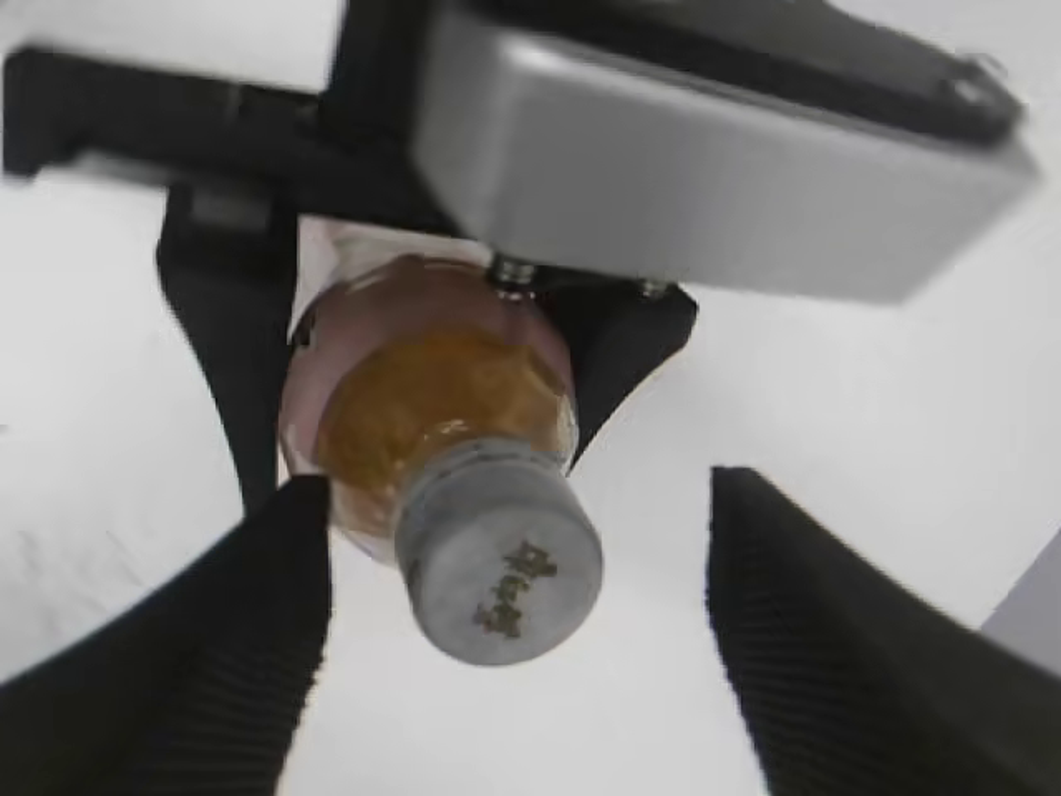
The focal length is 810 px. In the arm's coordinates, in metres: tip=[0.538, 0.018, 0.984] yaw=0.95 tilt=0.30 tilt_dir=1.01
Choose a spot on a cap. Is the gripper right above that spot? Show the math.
Cap: at (499, 572)
Going straight down, the gripper lands at: (527, 538)
Error right in the image ~ -0.005 m
Error up in the image ~ -0.003 m
Image right, in the arm's axes = (cos(yaw), sin(yaw)) = (cos(0.95), sin(0.95)) = (0.582, 0.813)
Image up, in the arm's axes = (-sin(yaw), cos(yaw)) = (-0.813, 0.582)
Move = error right * image right + error up * image up = -0.005 * (0.582, 0.813) + (-0.003) * (-0.813, 0.582) = (0.000, -0.006) m
New position = tip + move = (0.538, 0.018) + (0.000, -0.006) = (0.538, 0.012) m
Length of the move = sqrt(0.000**2 + (-0.006)**2) = 0.006 m
Lined up (within 0.02 m)? 0.006 < 0.02, so yes
